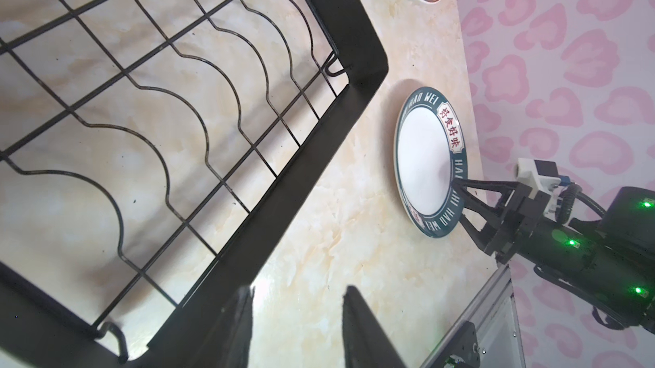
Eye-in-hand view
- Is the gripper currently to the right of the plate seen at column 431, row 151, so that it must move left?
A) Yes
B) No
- B
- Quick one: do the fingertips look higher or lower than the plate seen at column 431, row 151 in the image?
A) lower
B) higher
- A
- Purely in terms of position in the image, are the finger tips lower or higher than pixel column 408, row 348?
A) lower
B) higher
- B
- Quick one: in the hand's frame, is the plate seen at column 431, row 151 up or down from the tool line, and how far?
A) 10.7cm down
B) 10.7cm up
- A
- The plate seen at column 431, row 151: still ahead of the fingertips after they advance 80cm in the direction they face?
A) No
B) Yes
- A
